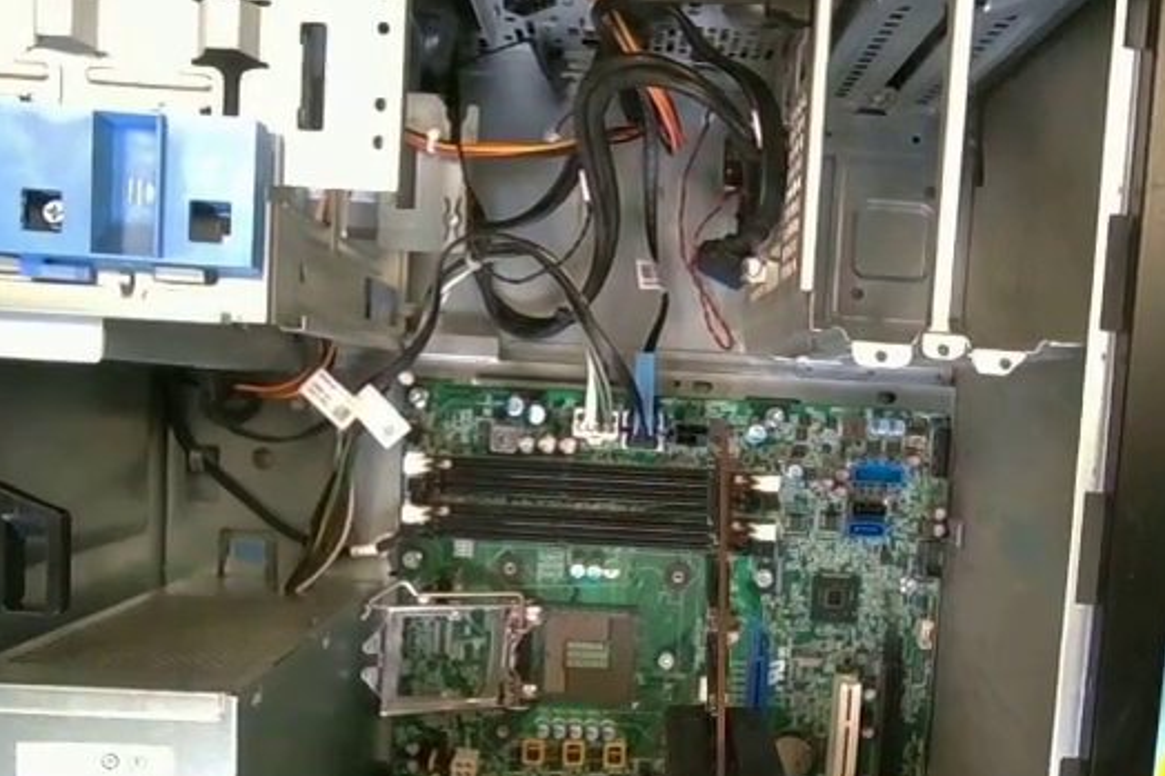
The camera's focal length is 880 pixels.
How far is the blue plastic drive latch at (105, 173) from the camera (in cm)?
22.7
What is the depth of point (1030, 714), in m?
0.29
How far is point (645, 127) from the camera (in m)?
0.37
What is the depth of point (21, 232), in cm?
22.4
